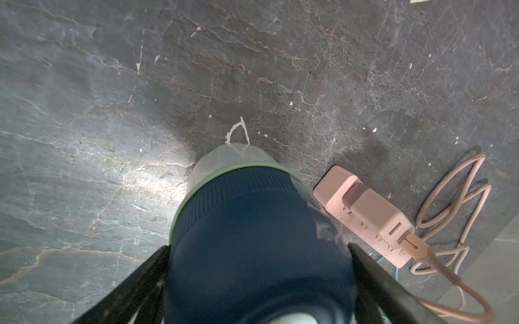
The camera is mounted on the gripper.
Between the pink power strip and the image centre, which has the larger pixel x-coordinate, the centre or the object? Answer: the object
If a marble started at the pink power strip and rolled straight toward the left edge of the photo, would it cross the photo's centre line? Answer: yes
